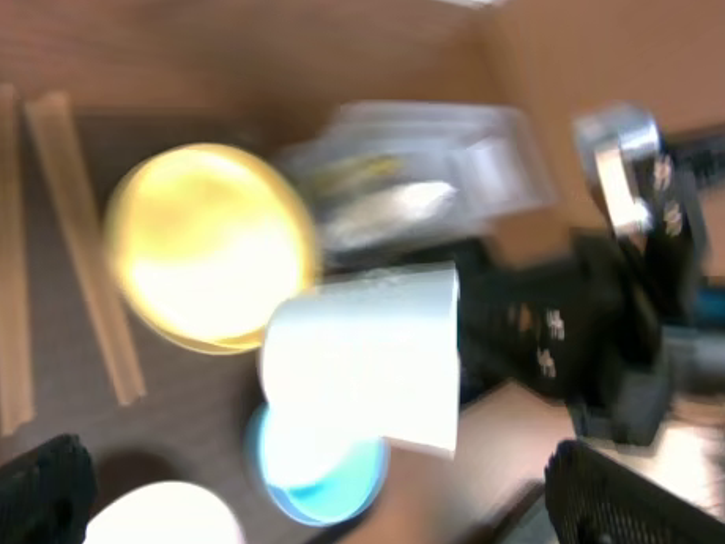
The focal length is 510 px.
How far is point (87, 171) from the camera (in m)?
0.413
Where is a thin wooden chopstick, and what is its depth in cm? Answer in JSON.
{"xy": [48, 111], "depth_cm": 41.0}
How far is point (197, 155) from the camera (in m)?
0.464
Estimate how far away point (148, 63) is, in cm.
48.2
